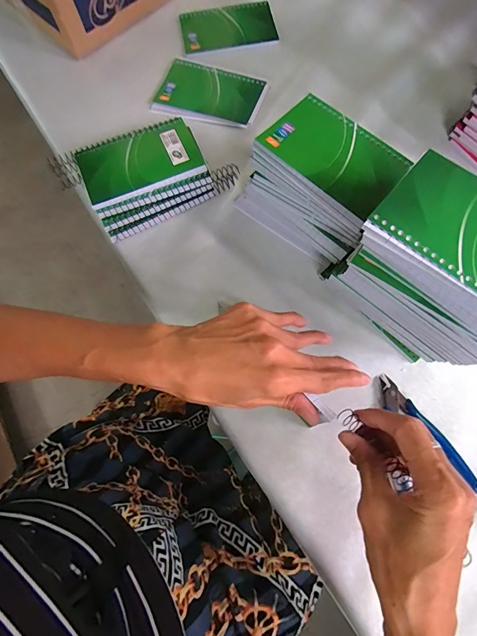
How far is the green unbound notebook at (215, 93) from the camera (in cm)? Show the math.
Edges: (160, 84), (257, 109)
Actual size ≈ 13.0 cm
Size in the image = √((257 - 160)² + (109 - 84)²) = 100 px
Focal length ≈ 350 px
Depth = focal length × actual size / size in the image = 350 × 13.0 / 100 = 45.5 cm
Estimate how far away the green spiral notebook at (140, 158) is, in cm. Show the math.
Edges: (83, 181), (196, 141)
Actual size ≈ 13.5 cm
Size in the image = √((196 - 83)² + (181 - 141)²) = 120 px
Depth = focal length × actual size / size in the image = 350 × 13.5 / 120 = 39.4 cm
